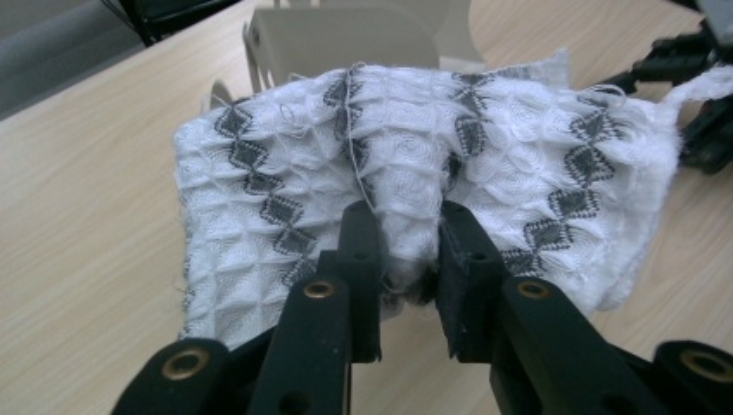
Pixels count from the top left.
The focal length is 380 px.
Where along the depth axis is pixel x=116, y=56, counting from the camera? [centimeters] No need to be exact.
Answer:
142
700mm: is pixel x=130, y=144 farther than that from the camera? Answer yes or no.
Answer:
No.
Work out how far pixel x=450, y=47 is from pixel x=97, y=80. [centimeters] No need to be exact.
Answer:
39
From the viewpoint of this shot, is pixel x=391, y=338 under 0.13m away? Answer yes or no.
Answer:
No.
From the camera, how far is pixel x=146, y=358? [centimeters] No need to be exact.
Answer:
26
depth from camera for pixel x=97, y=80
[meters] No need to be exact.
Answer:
0.41
